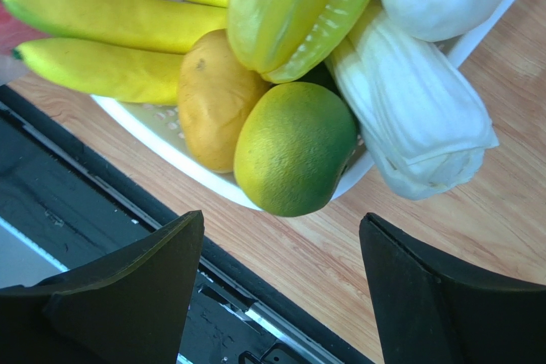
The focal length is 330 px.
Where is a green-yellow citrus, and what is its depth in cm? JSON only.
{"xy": [293, 148], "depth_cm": 15.1}
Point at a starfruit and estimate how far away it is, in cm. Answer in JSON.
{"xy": [287, 30], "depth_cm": 15.2}
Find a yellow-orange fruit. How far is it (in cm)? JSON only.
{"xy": [216, 95], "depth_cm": 18.4}
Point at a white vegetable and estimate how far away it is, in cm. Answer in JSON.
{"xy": [417, 114], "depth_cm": 13.3}
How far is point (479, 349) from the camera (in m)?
0.061
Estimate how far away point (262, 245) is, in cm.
33.5
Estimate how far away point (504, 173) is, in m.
0.266
